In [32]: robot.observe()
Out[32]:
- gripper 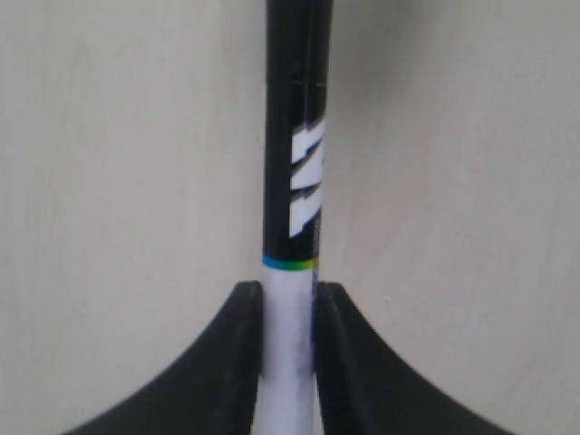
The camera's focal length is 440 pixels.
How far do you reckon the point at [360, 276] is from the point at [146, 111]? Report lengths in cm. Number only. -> 10.6
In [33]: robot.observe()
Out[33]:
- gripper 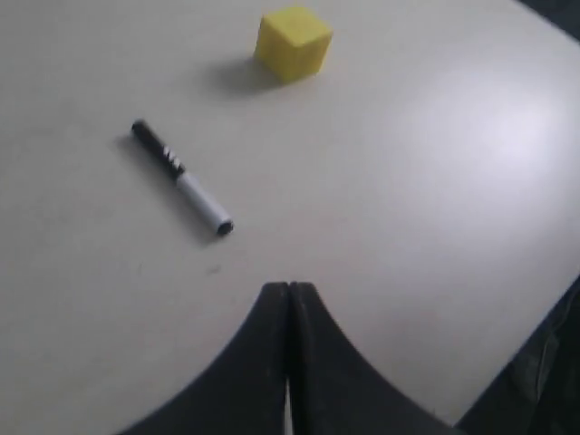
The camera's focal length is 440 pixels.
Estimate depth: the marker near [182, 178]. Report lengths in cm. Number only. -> 40.4
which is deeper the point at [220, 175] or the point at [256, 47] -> point at [256, 47]
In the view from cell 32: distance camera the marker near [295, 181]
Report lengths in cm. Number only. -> 9.4
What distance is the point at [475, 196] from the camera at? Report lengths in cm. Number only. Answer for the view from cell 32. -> 14.8
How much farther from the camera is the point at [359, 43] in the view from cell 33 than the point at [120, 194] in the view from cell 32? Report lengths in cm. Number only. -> 39.2
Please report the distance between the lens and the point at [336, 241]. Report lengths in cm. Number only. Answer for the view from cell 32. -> 16.9
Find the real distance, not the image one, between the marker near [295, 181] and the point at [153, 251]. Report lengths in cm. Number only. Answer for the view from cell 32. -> 12.5
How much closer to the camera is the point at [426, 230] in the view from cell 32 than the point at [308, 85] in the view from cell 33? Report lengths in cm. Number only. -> 36.8
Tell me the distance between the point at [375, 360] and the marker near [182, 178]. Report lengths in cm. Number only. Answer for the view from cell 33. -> 22.6
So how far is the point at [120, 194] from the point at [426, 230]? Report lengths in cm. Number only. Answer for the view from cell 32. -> 12.9
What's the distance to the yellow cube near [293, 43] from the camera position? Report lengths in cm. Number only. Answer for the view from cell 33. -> 48.0
